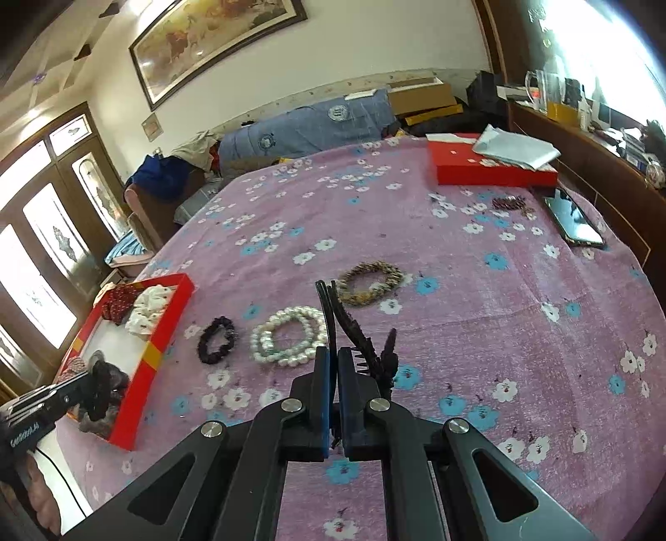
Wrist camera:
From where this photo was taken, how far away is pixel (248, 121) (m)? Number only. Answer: 1.76
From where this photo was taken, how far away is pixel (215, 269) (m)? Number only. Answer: 0.37
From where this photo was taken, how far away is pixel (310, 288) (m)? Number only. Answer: 0.28
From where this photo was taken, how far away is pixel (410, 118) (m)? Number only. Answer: 1.04
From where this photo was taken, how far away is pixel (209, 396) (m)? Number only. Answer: 0.21
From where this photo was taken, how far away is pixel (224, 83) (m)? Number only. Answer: 1.53
